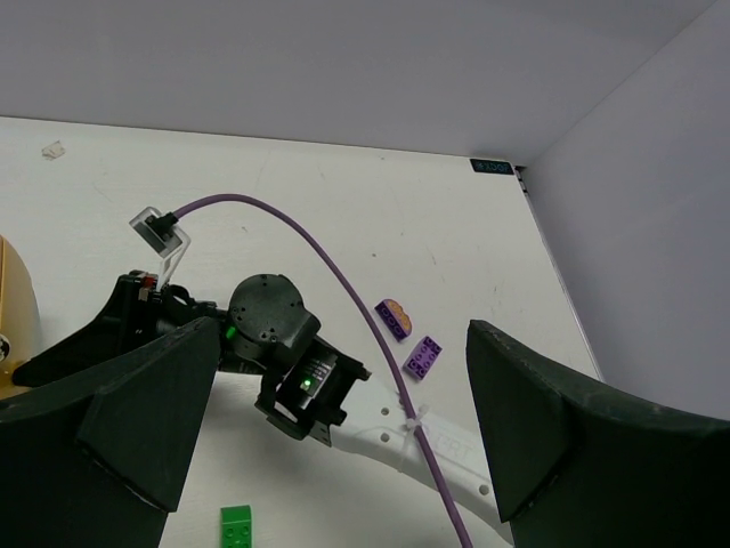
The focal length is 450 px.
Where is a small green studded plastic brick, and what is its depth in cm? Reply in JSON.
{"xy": [236, 516], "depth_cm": 48.9}
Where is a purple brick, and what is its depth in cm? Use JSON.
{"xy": [427, 351], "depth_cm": 66.4}
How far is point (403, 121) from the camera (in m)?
0.763
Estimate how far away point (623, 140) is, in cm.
79.4
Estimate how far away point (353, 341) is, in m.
0.643
